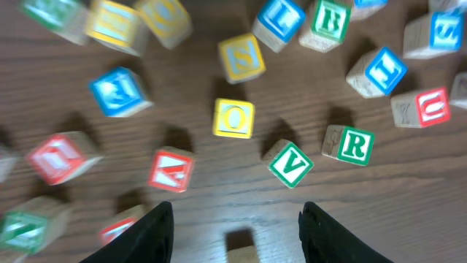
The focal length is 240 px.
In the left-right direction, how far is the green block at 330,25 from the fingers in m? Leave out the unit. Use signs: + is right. 0.079
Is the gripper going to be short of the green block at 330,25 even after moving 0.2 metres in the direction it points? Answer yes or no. no
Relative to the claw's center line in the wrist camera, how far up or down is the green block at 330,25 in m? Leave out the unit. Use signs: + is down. -0.065
